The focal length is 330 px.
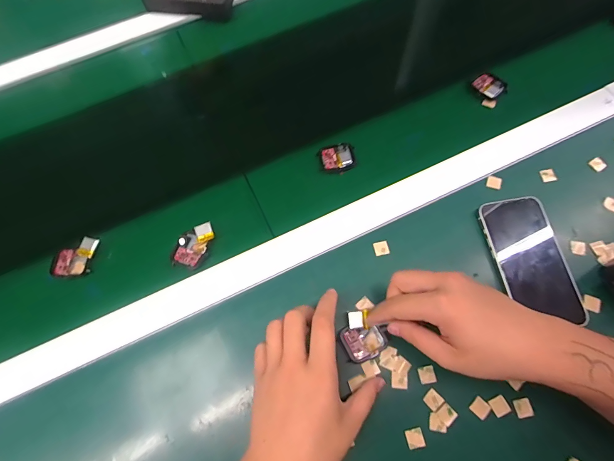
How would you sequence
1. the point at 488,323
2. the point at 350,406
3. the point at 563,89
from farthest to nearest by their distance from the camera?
1. the point at 563,89
2. the point at 350,406
3. the point at 488,323

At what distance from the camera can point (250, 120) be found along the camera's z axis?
3.485ft

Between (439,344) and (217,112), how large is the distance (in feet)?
3.179

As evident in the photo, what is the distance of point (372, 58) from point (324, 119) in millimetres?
223

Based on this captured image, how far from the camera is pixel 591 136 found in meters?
0.415

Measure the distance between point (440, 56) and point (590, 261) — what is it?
62.2 cm

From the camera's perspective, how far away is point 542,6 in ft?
1.826

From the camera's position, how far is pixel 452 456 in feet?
1.095

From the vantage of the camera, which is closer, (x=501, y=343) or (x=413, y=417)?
(x=501, y=343)

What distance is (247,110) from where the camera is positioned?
1054 millimetres

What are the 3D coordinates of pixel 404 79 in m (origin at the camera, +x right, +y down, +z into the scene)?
(0.263, -0.409, 0.901)

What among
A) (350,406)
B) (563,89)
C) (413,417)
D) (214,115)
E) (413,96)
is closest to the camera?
(350,406)

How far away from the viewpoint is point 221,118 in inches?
41.12

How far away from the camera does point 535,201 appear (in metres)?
0.382

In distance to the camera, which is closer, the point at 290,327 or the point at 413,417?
the point at 290,327

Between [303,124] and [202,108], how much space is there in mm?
315

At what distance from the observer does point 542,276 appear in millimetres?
356

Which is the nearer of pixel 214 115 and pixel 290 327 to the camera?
pixel 290 327

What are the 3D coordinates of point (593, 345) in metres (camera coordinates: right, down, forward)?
(0.222, 0.089, 0.258)

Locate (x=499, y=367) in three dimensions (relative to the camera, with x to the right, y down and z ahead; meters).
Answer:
(0.150, 0.107, 0.260)

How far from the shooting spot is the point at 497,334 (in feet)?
0.839

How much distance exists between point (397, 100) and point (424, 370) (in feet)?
2.657

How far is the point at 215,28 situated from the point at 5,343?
0.580 meters
